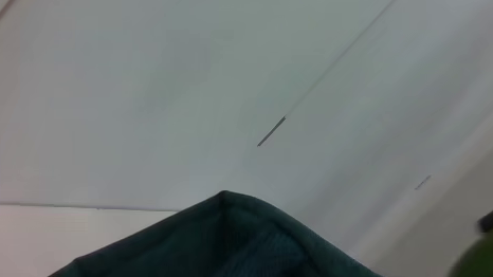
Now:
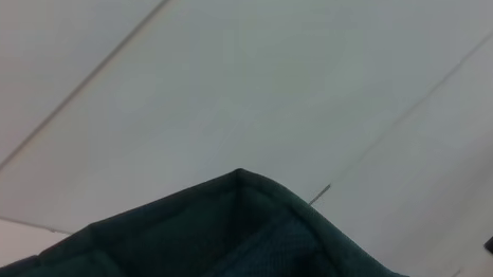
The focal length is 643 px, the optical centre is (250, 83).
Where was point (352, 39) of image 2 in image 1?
out of view
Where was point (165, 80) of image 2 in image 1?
[76, 33]
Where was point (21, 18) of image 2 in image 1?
out of view
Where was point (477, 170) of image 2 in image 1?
[439, 83]
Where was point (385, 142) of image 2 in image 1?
[340, 68]
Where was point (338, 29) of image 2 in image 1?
out of view
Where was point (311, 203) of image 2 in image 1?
[267, 137]
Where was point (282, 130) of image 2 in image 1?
[225, 70]
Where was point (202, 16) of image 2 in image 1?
out of view
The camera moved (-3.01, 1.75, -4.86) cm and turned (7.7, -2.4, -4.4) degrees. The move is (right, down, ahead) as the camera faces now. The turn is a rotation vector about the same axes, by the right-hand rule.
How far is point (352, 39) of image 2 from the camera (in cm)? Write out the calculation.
Match in image 1: out of view, so can't triangulate
Depth ≈ 54.9 cm
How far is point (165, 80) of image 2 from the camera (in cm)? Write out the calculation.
Match in image 1: (76, 33)
Lens distortion: small
Corrected for the turn = (76, 33) rotated by (-7.7, 2.4, 4.4) degrees = (106, 108)
Shift in x = 106 − 165 = -59 px
Pixels from centre = 106 − 250 = -144 px
Depth = (focal length × move right − pixels from centre × move ahead) ÷ shift = (643 × (-3.01) − (-144) × (-4.86)) ÷ (-59) = (-1935.43 − 699.84) ÷ (-59) = -2635.27 ÷ (-59) = 44.7 cm
